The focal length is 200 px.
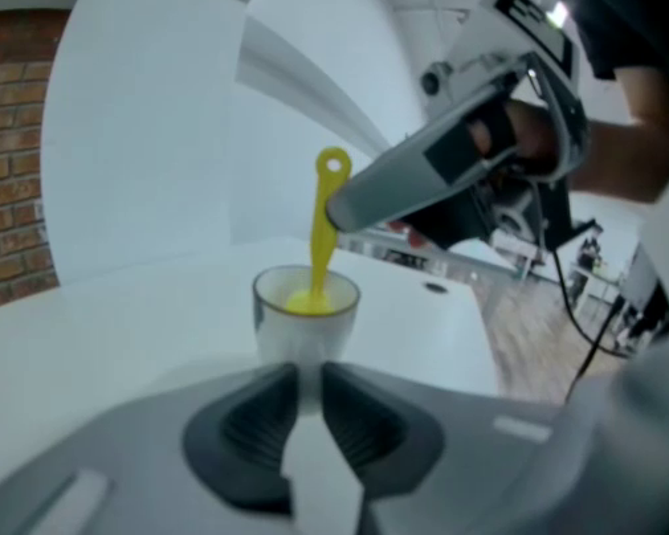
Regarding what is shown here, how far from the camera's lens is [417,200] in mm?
88

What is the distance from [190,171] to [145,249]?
0.664ft

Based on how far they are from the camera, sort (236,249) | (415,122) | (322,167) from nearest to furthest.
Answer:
1. (322,167)
2. (236,249)
3. (415,122)

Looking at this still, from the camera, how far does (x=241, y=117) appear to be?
0.559 meters

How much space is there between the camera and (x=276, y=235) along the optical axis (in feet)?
2.981

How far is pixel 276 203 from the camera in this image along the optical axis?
0.846m

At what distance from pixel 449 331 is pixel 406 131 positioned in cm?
240.0

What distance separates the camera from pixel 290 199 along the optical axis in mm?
924

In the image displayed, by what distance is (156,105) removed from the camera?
0.760 feet

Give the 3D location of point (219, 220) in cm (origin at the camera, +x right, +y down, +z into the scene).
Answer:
(-29.7, -12.4, 45.6)

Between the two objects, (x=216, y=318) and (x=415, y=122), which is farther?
(x=415, y=122)

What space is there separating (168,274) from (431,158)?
0.424 metres

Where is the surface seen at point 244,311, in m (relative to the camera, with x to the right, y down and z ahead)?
(-0.125, 0.063, 0.256)

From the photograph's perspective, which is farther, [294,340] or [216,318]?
[216,318]

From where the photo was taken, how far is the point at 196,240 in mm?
417

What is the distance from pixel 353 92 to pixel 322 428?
4.297ft

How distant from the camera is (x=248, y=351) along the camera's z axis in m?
0.193

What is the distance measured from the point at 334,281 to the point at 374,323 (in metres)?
0.157

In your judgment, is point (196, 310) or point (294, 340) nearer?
point (294, 340)

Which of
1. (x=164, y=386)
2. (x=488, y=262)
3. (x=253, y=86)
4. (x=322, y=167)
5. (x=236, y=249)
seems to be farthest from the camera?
(x=488, y=262)

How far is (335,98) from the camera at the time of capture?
87.9 centimetres

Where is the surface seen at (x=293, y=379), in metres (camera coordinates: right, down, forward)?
(-0.022, 0.063, 0.101)
